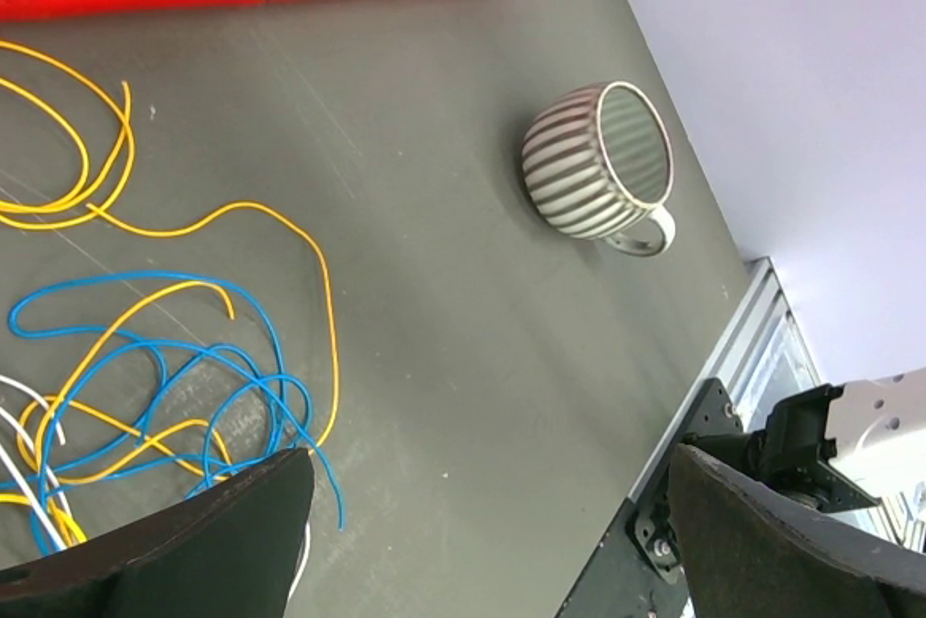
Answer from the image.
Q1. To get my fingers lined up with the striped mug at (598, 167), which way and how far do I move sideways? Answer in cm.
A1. 7.0 centimeters to the right

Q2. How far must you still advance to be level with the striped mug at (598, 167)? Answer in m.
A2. 0.277 meters

